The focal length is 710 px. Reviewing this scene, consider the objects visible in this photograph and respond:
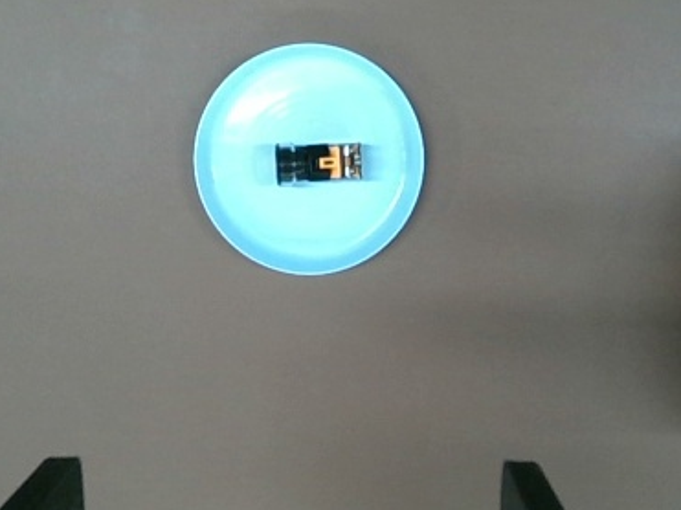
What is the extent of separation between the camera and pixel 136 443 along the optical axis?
0.636m

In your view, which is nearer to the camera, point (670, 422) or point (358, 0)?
point (358, 0)

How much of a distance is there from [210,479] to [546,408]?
0.994ft

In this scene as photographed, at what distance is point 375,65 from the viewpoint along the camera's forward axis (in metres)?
0.581

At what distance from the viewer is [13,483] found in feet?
2.117

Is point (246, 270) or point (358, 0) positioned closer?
point (358, 0)

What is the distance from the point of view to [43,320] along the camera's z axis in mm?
621

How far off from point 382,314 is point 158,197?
0.215m

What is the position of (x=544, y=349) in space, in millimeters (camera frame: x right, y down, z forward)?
(175, 81, 615)

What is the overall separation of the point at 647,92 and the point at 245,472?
0.473 metres

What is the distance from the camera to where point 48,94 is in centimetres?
59.1

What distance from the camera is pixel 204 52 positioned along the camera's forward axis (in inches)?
22.94

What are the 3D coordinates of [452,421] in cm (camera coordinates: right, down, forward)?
(9.7, 14.5, 62.6)

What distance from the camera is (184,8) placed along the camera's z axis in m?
0.577

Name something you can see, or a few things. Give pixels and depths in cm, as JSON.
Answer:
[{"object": "blue plate", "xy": [386, 215], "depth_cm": 59.0}]

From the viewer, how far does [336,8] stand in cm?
57.5

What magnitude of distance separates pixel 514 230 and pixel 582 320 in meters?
0.098
